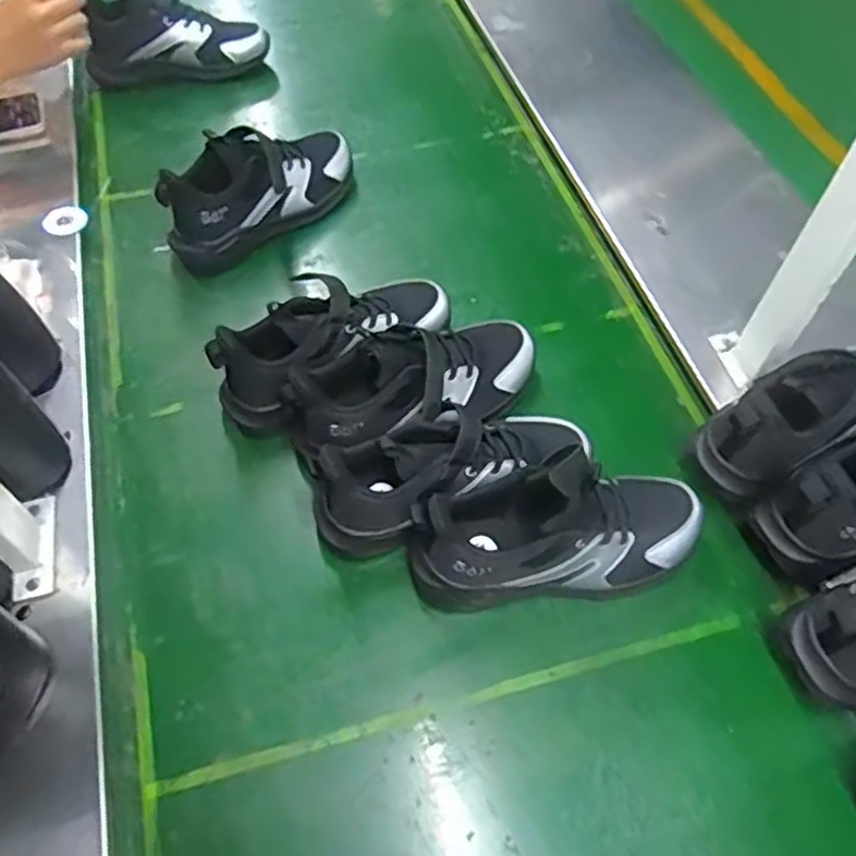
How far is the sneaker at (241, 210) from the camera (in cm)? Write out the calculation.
Edges: (167, 241), (346, 141)
Physical size across the view ≈ 22.6 cm
Size in pixels = √((346 − 167)² + (241 − 141)²) = 205 px
Focal length ≈ 710 px
Distance = focal length × physical size ÷ size in pixels = 710 × 22.6 ÷ 205 = 78.3 cm
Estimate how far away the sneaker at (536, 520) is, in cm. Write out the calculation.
Edges: (407, 545), (703, 515)
Physical size across the view ≈ 23.1 cm
Size in pixels = √((703 − 407)² + (545 − 515)²) = 298 px
Distance = focal length × physical size ÷ size in pixels = 710 × 23.1 ÷ 298 = 55.0 cm
